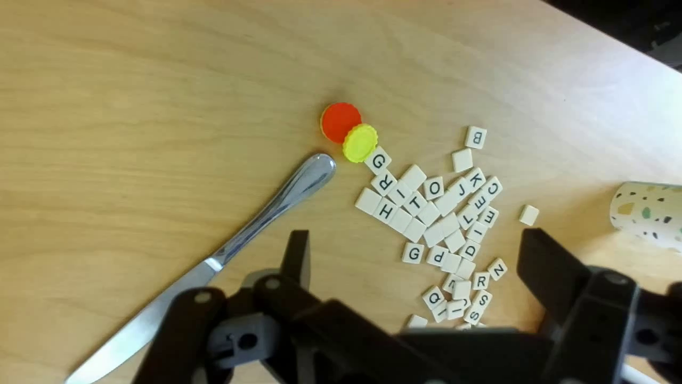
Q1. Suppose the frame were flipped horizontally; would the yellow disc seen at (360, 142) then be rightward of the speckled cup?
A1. Yes.

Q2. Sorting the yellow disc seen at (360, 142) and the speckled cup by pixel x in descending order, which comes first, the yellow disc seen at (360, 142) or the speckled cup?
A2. The speckled cup.

